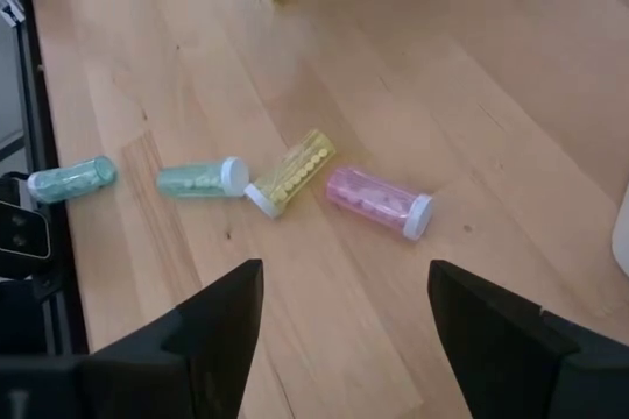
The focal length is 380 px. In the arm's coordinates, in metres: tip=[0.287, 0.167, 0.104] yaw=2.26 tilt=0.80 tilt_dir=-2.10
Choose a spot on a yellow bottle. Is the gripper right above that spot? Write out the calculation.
Yellow bottle: at (275, 186)
Where the gripper would land: (405, 316)
Gap right in the picture ≈ -0.073 m
Gap up in the picture ≈ 0.081 m
Picture right, in the arm's axes = (cos(yaw), sin(yaw)) = (cos(2.26), sin(2.26)) = (-0.636, 0.772)
Picture up, in the arm's axes = (-sin(yaw), cos(yaw)) = (-0.772, -0.636)
Move = gap right × picture right + gap up × picture up = -0.073 × (-0.636, 0.772) + 0.081 × (-0.772, -0.636) = (-0.016, -0.108) m
Goal = tip + move = (0.287, 0.167) + (-0.016, -0.108) = (0.271, 0.059) m
Distance to move = √((-0.016)² + (-0.108)²) = 0.109 m
Lined up (within 0.02 m)? 0.109 ≥ 0.02, so no
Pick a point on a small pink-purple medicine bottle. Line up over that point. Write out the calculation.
Small pink-purple medicine bottle: at (400, 207)
Where the gripper would land: (405, 316)
Gap right in the picture ≈ 0.004 m
Gap up in the picture ≈ 0.057 m
Picture right, in the arm's axes = (cos(yaw), sin(yaw)) = (cos(2.26), sin(2.26)) = (-0.636, 0.772)
Picture up, in the arm's axes = (-sin(yaw), cos(yaw)) = (-0.772, -0.636)
Move = gap right × picture right + gap up × picture up = 0.004 × (-0.636, 0.772) + 0.057 × (-0.772, -0.636) = (-0.047, -0.033) m
Goal = tip + move = (0.287, 0.167) + (-0.047, -0.033) = (0.240, 0.134) m
Distance to move = √((-0.047)² + (-0.033)²) = 0.057 m
Lined up before moving (within 0.02 m)? 0.057 ≥ 0.02, so no
